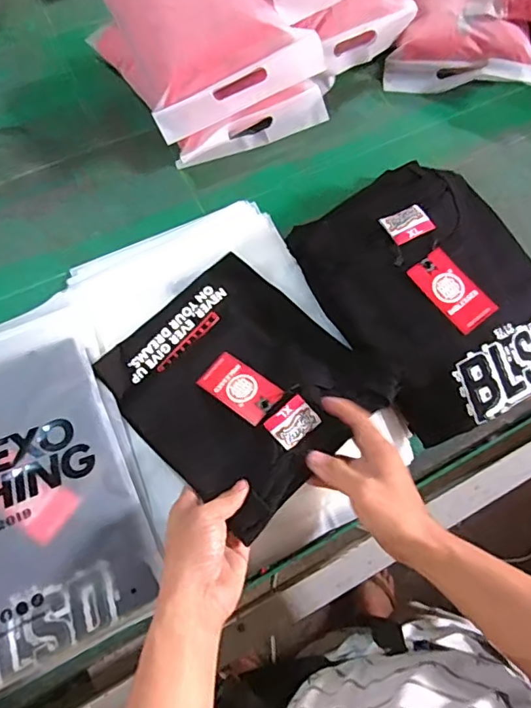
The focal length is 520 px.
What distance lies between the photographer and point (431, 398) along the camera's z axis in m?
0.550

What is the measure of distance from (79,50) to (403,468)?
2.650ft

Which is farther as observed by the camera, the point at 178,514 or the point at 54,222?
the point at 54,222

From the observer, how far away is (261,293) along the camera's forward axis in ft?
2.055

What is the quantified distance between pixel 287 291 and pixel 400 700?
41.5 centimetres

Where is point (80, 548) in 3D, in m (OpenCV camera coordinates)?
(-0.169, 0.175, 0.496)

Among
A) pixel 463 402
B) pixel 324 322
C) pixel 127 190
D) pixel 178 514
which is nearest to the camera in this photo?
pixel 178 514

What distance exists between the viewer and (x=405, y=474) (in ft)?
1.575

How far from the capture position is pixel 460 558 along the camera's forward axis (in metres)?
0.439

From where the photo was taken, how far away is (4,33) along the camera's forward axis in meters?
0.863

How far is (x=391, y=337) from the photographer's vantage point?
560mm

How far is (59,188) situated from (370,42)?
0.523 metres

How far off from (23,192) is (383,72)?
0.602 metres

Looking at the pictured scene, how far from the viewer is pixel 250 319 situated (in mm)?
606

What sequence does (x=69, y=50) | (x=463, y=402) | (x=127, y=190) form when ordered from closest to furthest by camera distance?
(x=463, y=402), (x=127, y=190), (x=69, y=50)

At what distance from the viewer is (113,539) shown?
504 millimetres

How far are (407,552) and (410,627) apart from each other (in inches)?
7.80

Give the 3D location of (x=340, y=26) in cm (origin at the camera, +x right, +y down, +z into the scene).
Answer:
(11.4, -49.3, 74.0)

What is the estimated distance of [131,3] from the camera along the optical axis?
2.264ft

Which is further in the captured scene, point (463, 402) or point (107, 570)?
point (463, 402)

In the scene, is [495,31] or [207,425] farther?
[495,31]

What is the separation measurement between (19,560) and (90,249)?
38.4 cm

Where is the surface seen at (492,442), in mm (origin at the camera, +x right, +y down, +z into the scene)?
(266, 101, 619)
